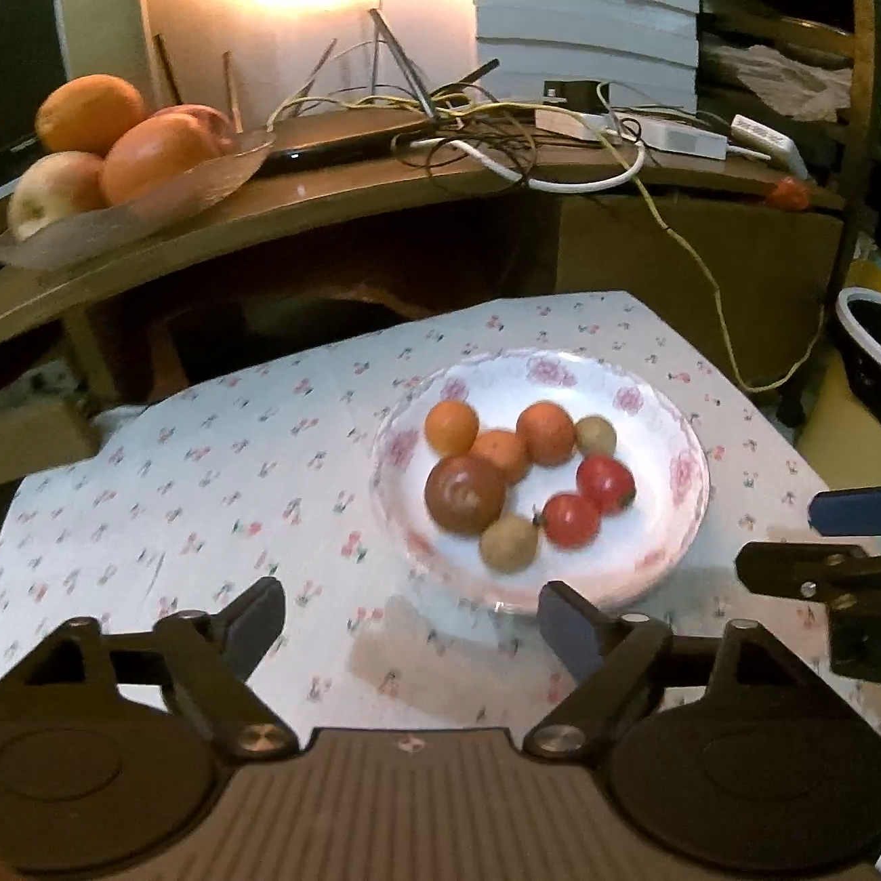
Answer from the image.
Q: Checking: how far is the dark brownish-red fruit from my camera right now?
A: The range from the camera to the dark brownish-red fruit is 237 mm.
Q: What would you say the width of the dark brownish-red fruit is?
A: The estimated width of the dark brownish-red fruit is 39 mm.
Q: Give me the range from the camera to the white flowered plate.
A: The picture puts the white flowered plate at a depth of 246 mm.
